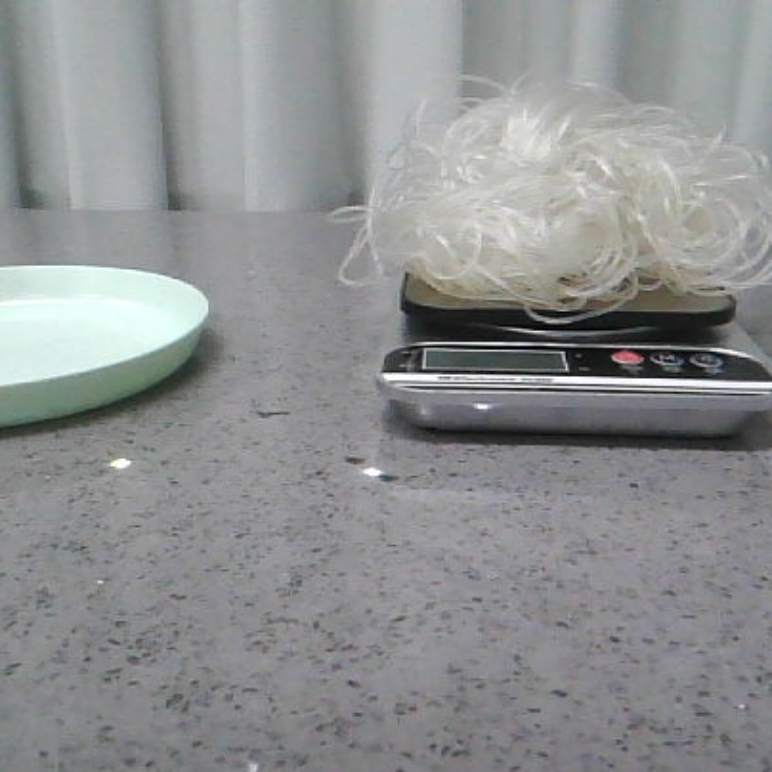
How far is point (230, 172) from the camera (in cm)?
80.7
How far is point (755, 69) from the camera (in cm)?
72.1
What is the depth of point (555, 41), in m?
0.771
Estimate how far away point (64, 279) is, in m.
0.492
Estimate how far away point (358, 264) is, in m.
0.854
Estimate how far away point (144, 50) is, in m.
0.736
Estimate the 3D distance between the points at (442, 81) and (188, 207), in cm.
24.6
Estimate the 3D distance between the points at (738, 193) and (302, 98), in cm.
35.8
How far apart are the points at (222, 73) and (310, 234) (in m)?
0.150
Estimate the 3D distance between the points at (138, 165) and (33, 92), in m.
0.131
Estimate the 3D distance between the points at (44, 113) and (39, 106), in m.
0.007
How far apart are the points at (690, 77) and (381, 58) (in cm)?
26.5
